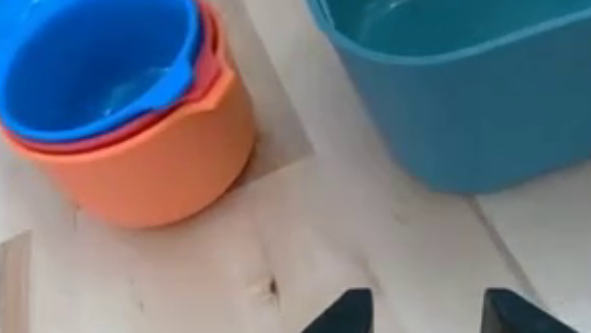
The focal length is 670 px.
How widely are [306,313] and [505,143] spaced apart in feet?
0.28

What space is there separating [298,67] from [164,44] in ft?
0.20

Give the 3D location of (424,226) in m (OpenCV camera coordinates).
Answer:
(0.045, 0.021, 0.228)

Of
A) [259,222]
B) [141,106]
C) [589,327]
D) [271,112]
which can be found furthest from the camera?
[271,112]

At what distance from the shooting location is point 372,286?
0.22 m

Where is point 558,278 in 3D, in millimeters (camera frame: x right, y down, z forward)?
(83, 35, 203)

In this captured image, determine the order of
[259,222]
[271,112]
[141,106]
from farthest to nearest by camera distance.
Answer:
[271,112] > [259,222] > [141,106]

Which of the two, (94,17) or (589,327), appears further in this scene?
(94,17)

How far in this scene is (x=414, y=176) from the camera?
0.23 meters

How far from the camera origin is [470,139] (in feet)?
0.64

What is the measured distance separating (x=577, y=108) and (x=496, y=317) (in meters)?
0.12

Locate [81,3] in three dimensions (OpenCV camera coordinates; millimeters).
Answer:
(-76, -59, 256)

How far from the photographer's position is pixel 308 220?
24.4 centimetres

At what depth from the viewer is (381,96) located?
0.19 meters

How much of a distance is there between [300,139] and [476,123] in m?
0.10

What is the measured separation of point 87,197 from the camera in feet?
0.79

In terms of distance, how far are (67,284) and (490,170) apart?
0.524 feet

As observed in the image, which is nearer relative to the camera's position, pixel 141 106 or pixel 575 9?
pixel 141 106

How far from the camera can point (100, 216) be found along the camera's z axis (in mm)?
252

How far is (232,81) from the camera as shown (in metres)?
0.23

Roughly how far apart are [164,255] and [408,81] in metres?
0.12

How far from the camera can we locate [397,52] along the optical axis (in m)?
0.28

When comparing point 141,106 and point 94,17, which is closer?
point 141,106
